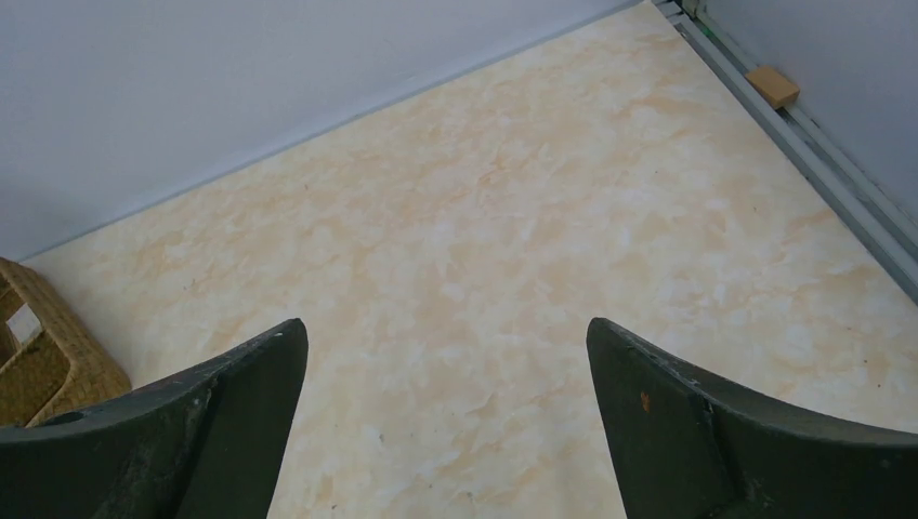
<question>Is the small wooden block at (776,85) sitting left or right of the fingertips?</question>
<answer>Right</answer>
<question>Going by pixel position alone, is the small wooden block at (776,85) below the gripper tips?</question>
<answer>No</answer>
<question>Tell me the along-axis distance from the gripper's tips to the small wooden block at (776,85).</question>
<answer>31.7 cm</answer>
